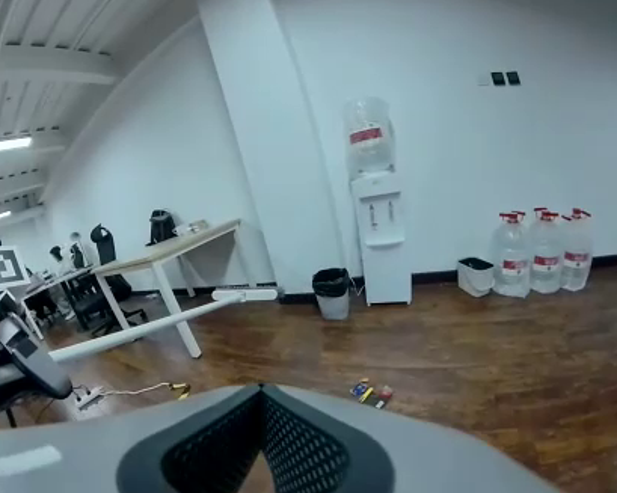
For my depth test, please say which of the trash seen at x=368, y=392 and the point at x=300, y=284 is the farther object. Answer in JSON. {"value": "point at x=300, y=284"}
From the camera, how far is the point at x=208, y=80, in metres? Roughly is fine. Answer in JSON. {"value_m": 1.6}
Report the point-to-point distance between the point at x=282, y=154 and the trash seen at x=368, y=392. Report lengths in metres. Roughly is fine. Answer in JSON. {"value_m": 1.4}
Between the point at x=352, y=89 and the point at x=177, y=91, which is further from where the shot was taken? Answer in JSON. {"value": "point at x=177, y=91"}
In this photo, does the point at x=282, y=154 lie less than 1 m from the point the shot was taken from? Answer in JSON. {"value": false}
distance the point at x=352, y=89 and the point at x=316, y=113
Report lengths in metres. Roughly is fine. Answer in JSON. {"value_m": 0.3}
